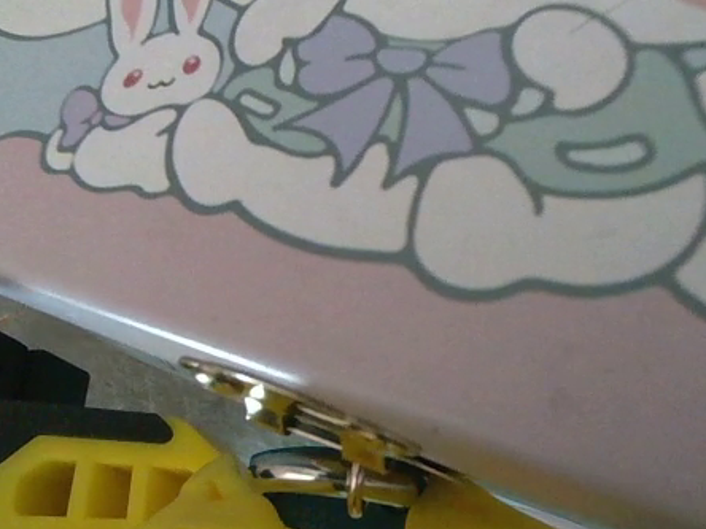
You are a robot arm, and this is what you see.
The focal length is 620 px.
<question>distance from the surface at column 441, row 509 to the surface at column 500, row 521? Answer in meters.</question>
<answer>around 0.007 m</answer>
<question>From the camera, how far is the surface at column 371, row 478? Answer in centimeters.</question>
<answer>around 7.9 cm</answer>
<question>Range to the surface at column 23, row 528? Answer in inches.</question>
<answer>around 4.3 in</answer>
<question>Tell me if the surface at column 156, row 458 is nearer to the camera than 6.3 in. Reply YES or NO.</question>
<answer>YES</answer>
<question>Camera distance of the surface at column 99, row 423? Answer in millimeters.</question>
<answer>around 123 mm</answer>
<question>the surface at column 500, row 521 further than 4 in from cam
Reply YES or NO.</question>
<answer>NO</answer>
